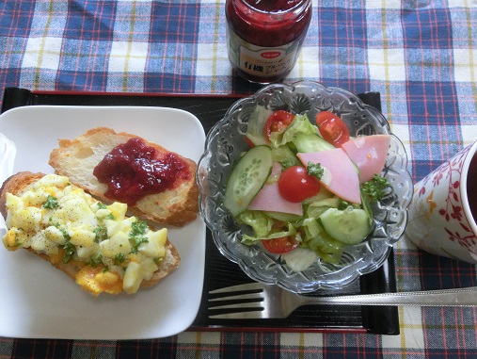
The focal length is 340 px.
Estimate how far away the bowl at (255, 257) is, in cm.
26.5
